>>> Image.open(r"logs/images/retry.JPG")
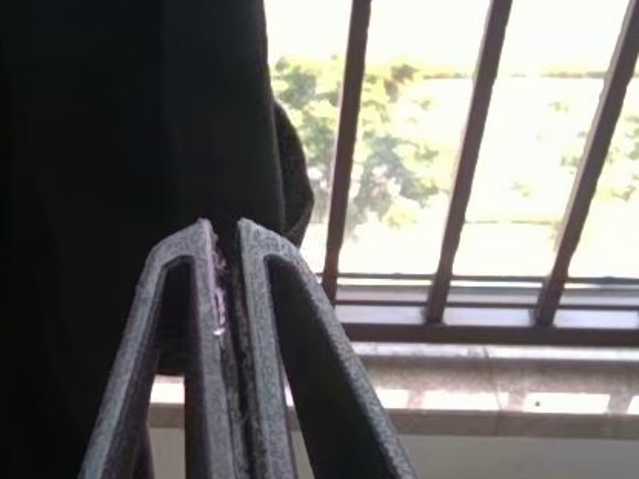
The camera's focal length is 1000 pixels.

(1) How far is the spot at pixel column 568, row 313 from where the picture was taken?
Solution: I'd say 122.2 centimeters.
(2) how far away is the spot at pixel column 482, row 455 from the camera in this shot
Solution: Depth: 122.8 centimeters.
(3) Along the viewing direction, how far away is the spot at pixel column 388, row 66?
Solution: 102.3 centimeters from the camera.
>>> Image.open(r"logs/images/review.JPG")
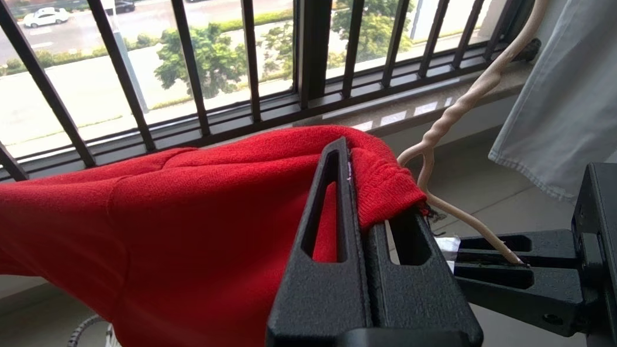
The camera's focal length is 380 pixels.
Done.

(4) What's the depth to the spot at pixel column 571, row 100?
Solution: 60.8 centimeters.
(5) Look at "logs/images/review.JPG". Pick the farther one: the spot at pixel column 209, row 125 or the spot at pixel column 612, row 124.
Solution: Probably the spot at pixel column 209, row 125.
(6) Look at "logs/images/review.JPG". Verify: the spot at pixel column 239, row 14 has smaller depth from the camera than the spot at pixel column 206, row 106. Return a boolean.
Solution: True
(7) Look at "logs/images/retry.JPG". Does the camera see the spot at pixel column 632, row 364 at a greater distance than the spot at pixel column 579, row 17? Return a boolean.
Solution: True
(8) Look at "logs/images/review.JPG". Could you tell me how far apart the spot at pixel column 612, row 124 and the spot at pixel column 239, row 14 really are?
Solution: It comes to 69.6 centimeters.
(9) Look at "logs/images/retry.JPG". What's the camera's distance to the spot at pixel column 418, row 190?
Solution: The spot at pixel column 418, row 190 sits about 113.4 centimeters away.
